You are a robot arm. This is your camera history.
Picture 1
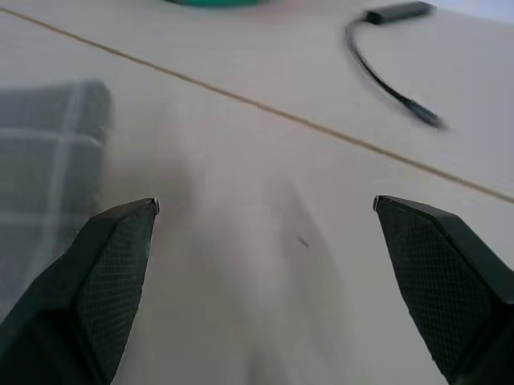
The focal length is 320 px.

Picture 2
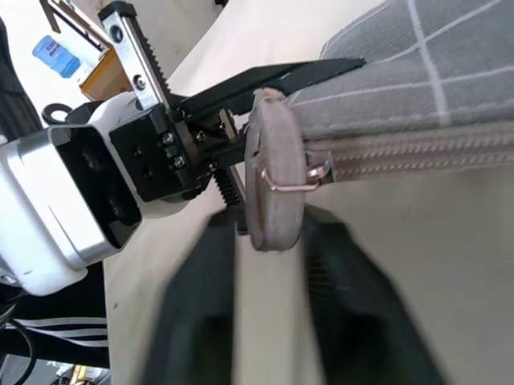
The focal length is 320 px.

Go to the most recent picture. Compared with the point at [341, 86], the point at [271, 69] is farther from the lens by 3 centimetres.
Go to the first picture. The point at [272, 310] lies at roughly 13 centimetres from the camera.
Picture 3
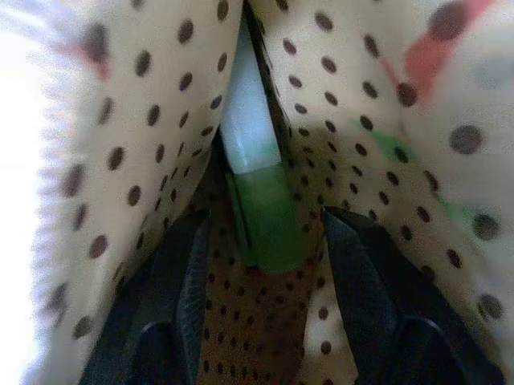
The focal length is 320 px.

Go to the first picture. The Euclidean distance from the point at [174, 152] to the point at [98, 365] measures 13 centimetres.
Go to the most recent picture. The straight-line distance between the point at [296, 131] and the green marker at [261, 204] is 3 centimetres.
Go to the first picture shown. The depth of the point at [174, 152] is 18 centimetres.
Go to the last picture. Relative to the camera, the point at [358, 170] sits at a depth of 10 centimetres.
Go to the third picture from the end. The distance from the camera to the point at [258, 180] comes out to 17 centimetres.
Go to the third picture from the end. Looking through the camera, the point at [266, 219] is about 16 centimetres away.
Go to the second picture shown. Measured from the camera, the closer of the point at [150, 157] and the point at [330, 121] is the point at [330, 121].
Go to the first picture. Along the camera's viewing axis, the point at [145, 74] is 22 centimetres out.
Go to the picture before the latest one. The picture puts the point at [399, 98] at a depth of 8 centimetres.
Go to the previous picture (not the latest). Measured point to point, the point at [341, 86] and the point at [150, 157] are 8 centimetres apart.
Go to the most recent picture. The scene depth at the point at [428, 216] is 7 centimetres.
